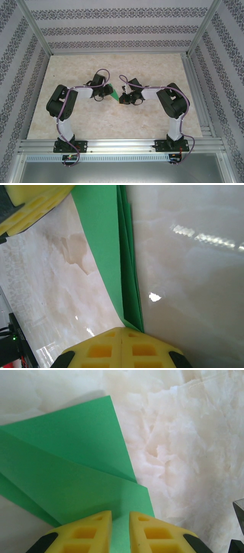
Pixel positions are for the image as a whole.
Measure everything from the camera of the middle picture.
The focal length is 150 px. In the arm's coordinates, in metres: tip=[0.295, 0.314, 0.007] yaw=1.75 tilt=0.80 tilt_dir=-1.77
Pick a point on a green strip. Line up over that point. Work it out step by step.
Green strip: at (103, 242)
Where the gripper would land: (124, 333)
Error right in the picture: about -0.012 m
Error up in the picture: about 0.056 m
Picture right, in the arm's axes = (cos(yaw), sin(yaw)) = (cos(1.75), sin(1.75)) = (-0.178, 0.984)
Picture up, in the arm's axes = (-sin(yaw), cos(yaw)) = (-0.984, -0.178)
Move = error right * picture right + error up * picture up = -0.012 * (-0.178, 0.984) + 0.056 * (-0.984, -0.178) = (-0.053, -0.022) m
New position = tip + move = (0.295, 0.314) + (-0.053, -0.022) = (0.242, 0.292) m
Distance to move = sqrt((-0.053)^2 + (-0.022)^2) = 0.057 m
Lined up before the move (within 0.02 m)? 0.057 >= 0.02, so no
